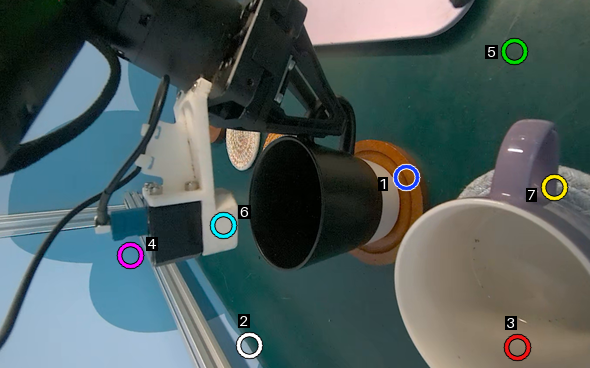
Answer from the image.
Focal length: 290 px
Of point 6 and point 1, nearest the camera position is point 6.
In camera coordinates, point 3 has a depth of 6.3 in.
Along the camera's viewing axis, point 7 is 5.4 in out.
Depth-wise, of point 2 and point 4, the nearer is point 2.
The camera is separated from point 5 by 7.2 in.
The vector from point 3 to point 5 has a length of 6.6 in.
